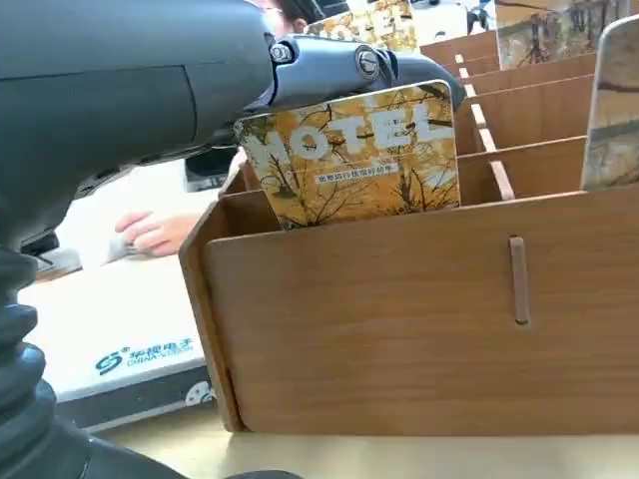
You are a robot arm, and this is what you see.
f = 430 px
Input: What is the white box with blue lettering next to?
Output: The brown wooden organizer
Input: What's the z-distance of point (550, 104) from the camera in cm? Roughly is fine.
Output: 17 cm
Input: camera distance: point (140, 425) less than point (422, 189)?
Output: No
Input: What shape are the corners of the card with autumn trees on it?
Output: Rounded
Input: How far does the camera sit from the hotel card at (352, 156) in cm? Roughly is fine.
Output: 12 cm
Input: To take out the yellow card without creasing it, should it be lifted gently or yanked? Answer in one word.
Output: Gently
